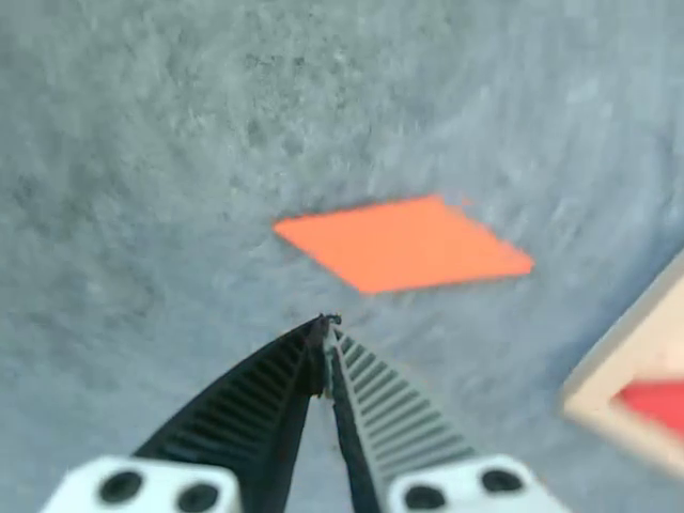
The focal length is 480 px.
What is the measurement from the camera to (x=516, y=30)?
0.128 meters

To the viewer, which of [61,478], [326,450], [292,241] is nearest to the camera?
[292,241]

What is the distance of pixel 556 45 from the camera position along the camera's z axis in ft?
0.417

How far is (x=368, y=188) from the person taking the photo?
14.6cm

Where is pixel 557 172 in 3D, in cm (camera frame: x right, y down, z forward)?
(6.1, -2.4, 13.6)

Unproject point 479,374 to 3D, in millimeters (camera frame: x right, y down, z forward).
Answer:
(46, 39, 159)

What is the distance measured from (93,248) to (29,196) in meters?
0.028

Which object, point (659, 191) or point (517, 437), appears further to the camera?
point (517, 437)

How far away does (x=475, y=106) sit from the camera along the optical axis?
0.135 meters

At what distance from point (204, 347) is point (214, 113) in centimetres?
8.0

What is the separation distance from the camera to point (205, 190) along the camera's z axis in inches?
6.10

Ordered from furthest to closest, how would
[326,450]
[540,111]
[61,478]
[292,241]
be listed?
[61,478]
[326,450]
[292,241]
[540,111]

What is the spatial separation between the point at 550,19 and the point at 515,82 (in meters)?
0.017

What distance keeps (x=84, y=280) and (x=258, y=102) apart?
91 millimetres

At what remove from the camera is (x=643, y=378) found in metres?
0.146

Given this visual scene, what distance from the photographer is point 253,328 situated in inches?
6.54

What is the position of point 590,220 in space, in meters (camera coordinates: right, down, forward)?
(0.071, -0.010, 0.138)

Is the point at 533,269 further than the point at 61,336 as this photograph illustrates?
No

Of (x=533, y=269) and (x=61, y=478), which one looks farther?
(x=61, y=478)

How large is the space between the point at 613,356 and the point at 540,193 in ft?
0.172

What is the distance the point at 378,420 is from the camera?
0.091 m

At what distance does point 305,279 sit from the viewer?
0.158 metres

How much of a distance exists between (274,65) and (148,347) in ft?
0.355
